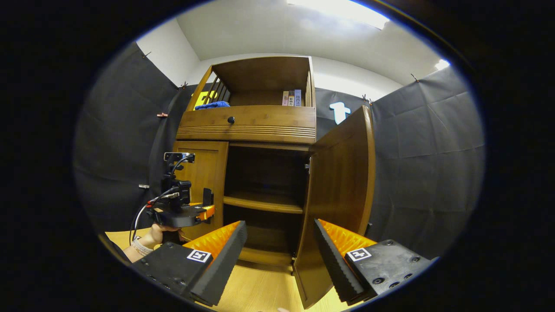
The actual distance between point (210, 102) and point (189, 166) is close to 50.6 cm.
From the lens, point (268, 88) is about 86.6 cm away.
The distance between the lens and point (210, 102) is 71.0 cm.
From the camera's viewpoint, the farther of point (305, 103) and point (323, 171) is point (305, 103).
